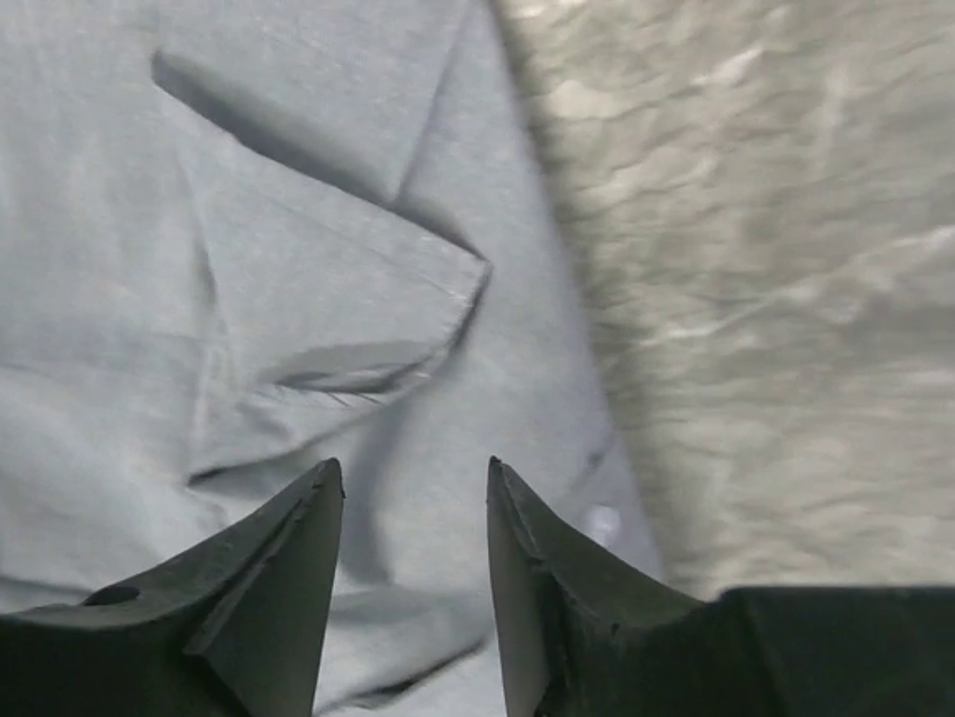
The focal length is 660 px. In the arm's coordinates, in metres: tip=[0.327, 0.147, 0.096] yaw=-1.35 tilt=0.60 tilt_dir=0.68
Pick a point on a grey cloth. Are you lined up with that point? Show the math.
Grey cloth: pixel (219, 245)
Going straight down, the gripper lands at: (487, 378)
Gap right in the image ≈ -0.093 m
Gap up in the image ≈ 0.041 m
Image right, in the arm's axes = (cos(yaw), sin(yaw)) = (cos(-1.35), sin(-1.35)) = (0.219, -0.976)
Image up, in the arm's axes = (-sin(yaw), cos(yaw)) = (0.976, 0.219)
Move = gap right × image right + gap up × image up = -0.093 × (0.219, -0.976) + 0.041 × (0.976, 0.219) = (0.020, 0.100) m
Target = tip + move = (0.327, 0.147) + (0.020, 0.100) = (0.347, 0.247) m
Length of the move = √(0.020² + 0.100²) = 0.102 m
Lined up (within 0.02 m)? 0.102 ≥ 0.02, so no
